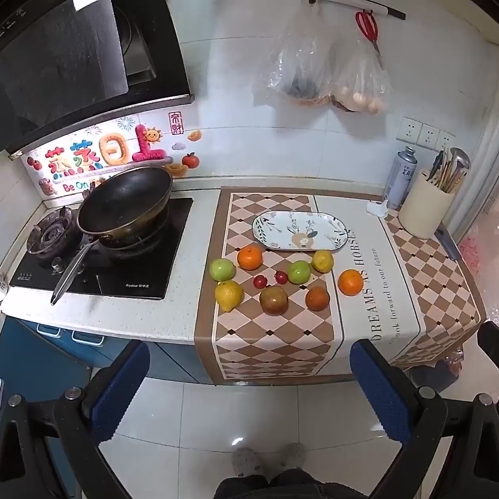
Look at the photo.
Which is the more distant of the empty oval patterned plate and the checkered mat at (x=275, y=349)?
The empty oval patterned plate
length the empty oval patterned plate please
11.0 inches
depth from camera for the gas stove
23.7 inches
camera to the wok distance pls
27.3 inches
